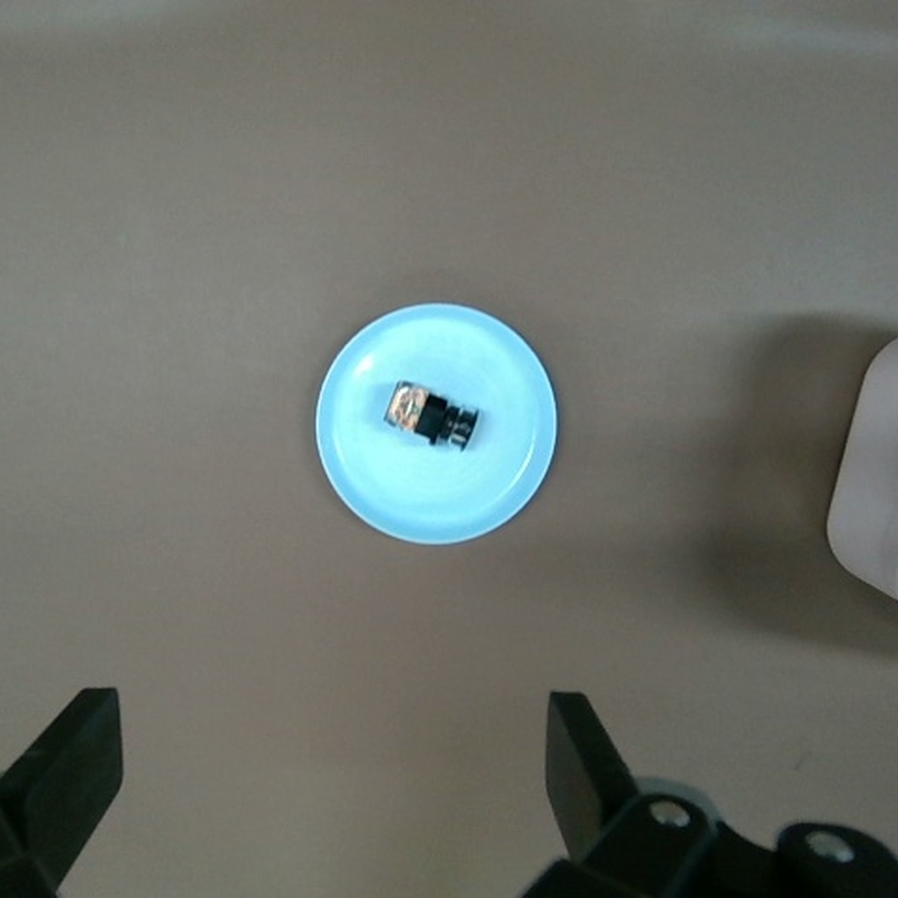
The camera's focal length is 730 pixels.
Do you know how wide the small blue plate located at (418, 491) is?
The small blue plate located at (418, 491): about 0.187m.
